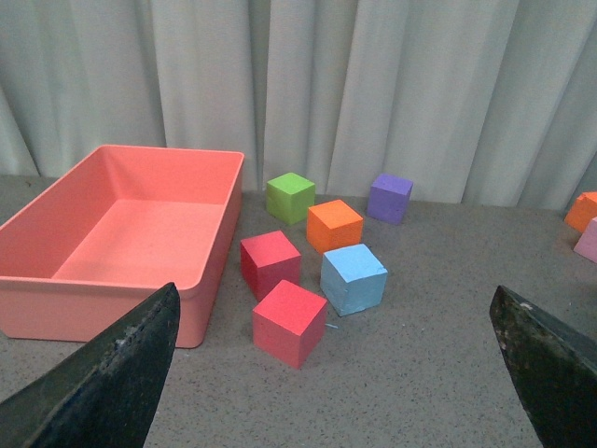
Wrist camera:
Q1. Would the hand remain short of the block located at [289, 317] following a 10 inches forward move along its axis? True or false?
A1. False.

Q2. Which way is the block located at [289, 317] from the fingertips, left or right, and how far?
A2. 0.7 inches to the left.

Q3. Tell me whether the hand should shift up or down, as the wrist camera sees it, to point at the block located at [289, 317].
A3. Down.

